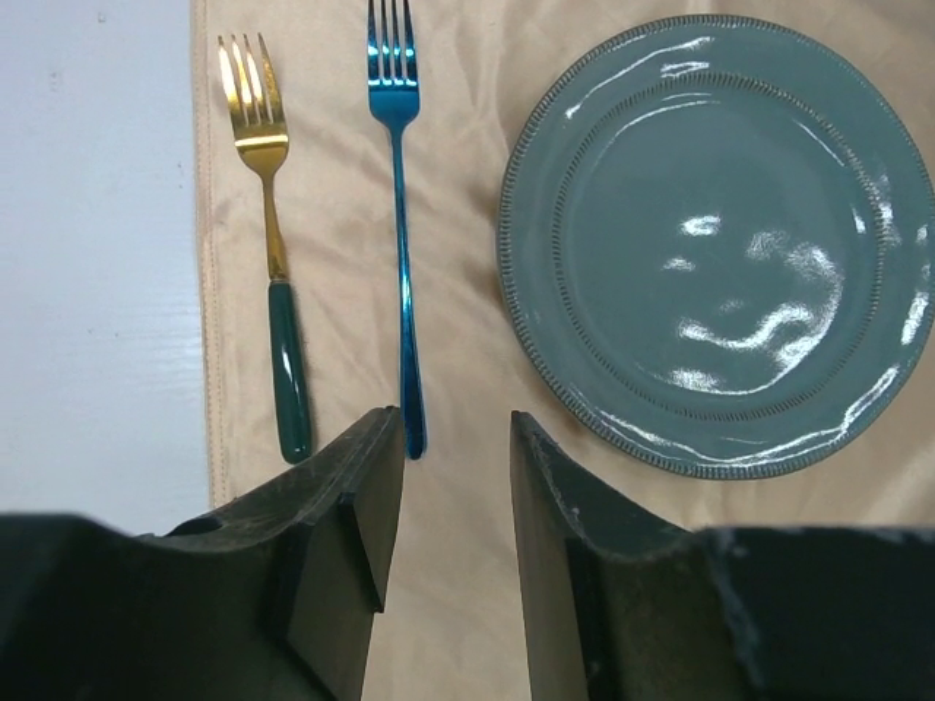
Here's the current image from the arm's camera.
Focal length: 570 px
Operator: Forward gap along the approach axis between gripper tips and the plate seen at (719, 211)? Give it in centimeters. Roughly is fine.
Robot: 15 cm along the approach axis.
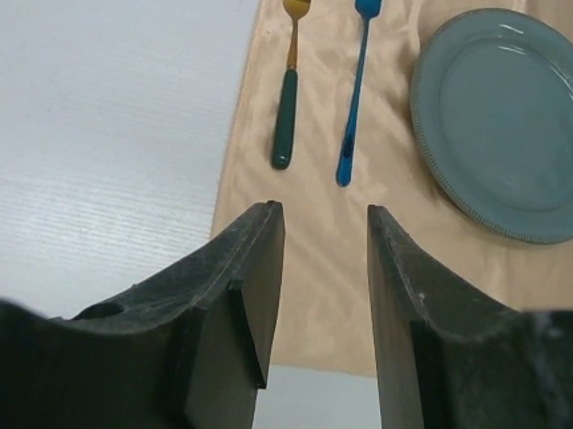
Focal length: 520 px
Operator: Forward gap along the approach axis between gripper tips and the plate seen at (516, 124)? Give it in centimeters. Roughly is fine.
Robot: 24 cm along the approach axis.
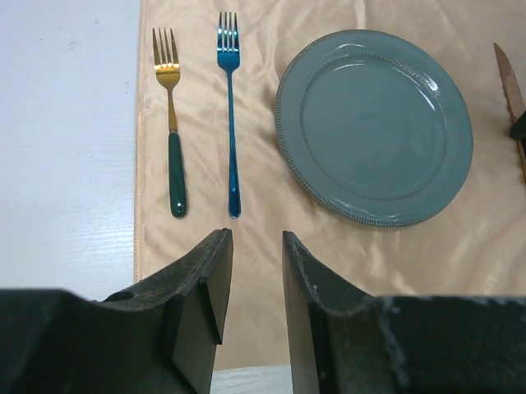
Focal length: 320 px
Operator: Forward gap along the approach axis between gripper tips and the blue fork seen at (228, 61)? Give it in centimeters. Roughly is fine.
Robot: 24 cm along the approach axis.
